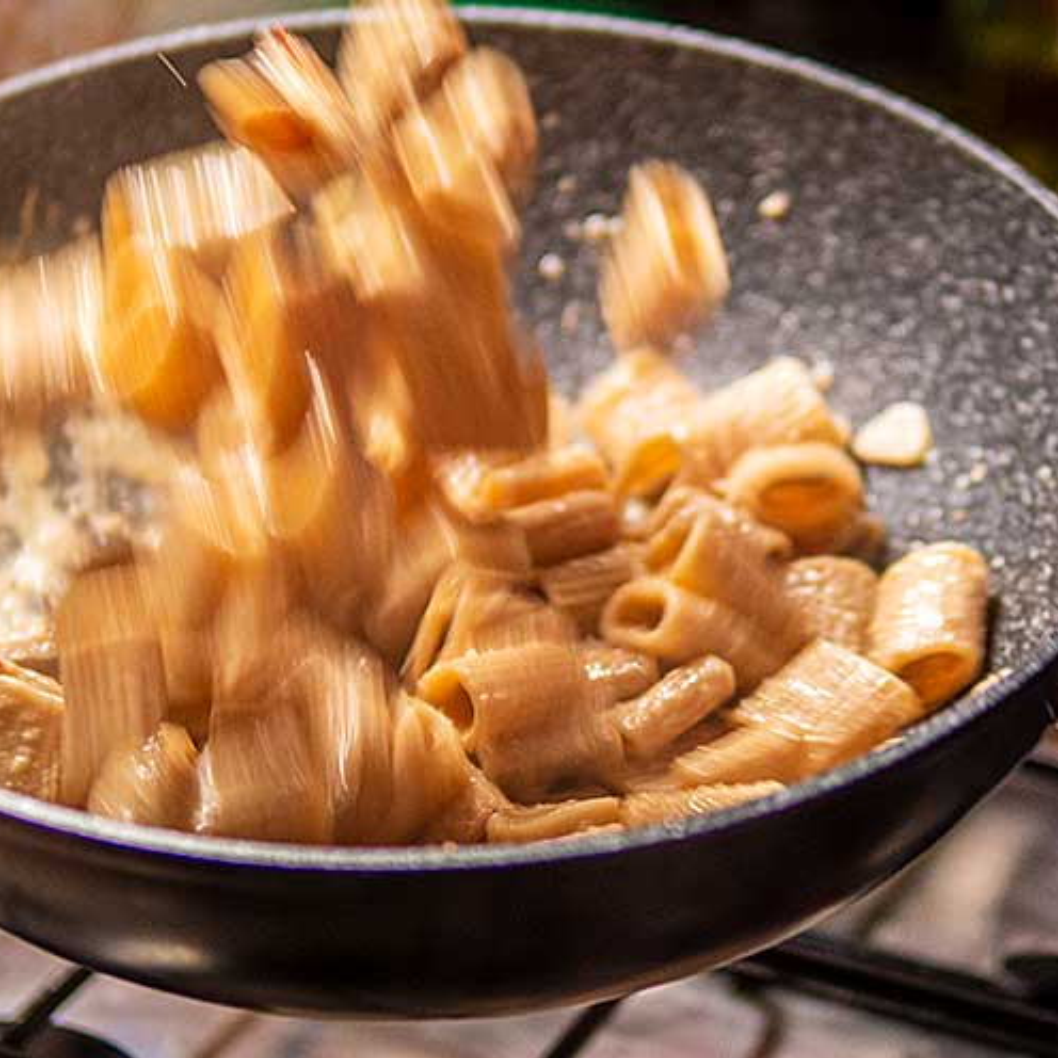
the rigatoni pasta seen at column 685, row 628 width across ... 0.014m
